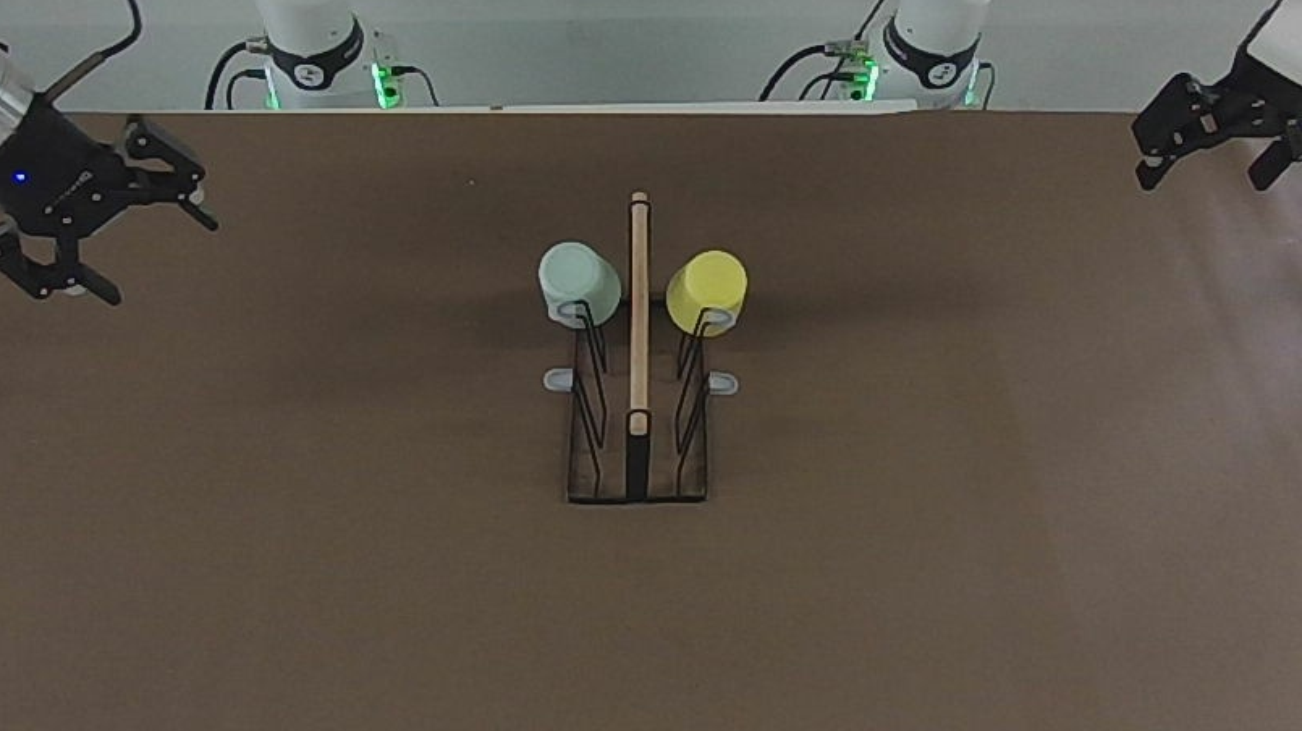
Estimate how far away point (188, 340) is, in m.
1.041
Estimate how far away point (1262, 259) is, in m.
1.136
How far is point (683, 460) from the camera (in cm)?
96.1
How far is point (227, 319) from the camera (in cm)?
105.5
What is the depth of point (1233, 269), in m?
1.124
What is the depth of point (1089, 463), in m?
0.971
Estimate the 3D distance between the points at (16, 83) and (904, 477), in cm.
79.7
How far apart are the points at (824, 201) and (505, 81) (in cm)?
102.6
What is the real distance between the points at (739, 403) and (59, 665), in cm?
65.4
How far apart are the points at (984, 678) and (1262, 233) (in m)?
0.664
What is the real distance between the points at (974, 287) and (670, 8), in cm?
99.6
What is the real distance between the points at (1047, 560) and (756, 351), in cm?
33.9
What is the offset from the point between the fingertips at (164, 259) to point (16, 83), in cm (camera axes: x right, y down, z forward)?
-1.9, -10.3, -15.4
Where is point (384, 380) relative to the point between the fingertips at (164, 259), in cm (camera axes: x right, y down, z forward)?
11.0, 11.3, 24.6
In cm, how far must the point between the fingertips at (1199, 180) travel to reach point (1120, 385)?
31.6
